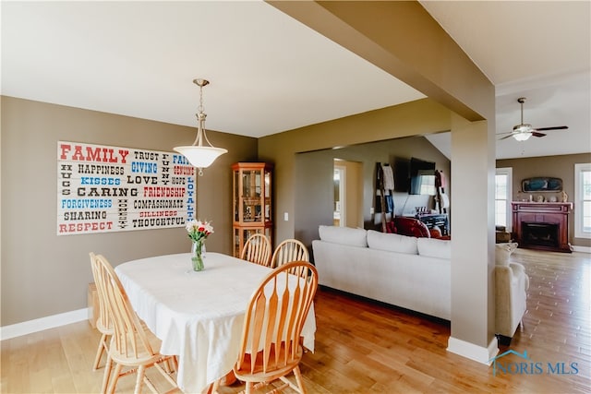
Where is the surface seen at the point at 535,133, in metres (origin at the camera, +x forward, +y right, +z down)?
(4.31, 3.46, -0.92)

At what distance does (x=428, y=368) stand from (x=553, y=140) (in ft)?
21.2

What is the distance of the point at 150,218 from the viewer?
3.75 meters

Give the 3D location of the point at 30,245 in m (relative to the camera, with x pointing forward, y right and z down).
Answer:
(3.00, -2.67, 0.49)

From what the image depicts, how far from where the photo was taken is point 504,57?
2084 millimetres

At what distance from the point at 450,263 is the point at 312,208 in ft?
7.31

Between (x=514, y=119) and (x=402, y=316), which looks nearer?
(x=402, y=316)

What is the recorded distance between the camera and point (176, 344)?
1.59 metres

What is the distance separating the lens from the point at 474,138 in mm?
2471

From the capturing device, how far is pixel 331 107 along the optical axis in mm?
3293

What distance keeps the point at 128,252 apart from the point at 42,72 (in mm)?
2062

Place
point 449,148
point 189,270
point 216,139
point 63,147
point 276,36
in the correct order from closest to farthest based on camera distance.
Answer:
point 276,36, point 189,270, point 63,147, point 216,139, point 449,148

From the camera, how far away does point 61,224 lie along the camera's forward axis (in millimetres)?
3154

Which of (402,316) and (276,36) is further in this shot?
(402,316)

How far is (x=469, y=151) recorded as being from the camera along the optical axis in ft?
8.18

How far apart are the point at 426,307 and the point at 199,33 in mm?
3212

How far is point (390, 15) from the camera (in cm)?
133

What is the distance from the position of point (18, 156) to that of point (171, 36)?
7.66 ft

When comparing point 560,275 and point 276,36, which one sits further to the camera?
point 560,275

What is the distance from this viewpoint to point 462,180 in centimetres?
253

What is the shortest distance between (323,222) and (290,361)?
334cm

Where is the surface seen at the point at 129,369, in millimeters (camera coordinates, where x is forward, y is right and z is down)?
(2350, -1304, 1359)

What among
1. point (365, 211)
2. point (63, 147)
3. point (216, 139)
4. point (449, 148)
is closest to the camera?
point (63, 147)
